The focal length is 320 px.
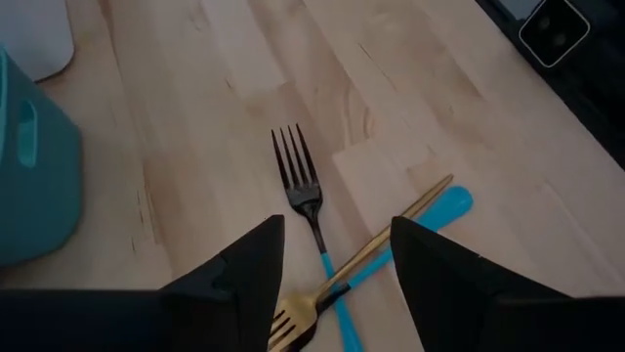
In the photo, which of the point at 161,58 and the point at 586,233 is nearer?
the point at 586,233

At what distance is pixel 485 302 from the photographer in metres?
0.059

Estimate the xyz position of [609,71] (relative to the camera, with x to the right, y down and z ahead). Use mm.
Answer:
(216, -78, 229)

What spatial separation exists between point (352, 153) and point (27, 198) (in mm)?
204

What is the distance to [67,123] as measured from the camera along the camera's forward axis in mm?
235

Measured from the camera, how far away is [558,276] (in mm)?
204

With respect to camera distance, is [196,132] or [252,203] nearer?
[252,203]

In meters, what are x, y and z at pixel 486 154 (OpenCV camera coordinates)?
(0.129, -0.018, 0.236)

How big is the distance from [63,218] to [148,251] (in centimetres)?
5.9

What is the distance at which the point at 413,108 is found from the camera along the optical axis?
25.2cm

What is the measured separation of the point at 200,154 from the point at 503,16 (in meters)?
0.293

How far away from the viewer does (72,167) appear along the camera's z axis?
0.226 m

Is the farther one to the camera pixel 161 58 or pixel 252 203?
pixel 161 58

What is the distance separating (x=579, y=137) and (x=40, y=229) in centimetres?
38.0

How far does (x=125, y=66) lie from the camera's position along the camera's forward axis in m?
0.278

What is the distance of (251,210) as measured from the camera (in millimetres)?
226

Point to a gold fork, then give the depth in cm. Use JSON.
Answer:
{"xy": [353, 262], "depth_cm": 20.8}

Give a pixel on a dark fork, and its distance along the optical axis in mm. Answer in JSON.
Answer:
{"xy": [301, 186], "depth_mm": 230}

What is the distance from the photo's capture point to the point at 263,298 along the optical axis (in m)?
0.077
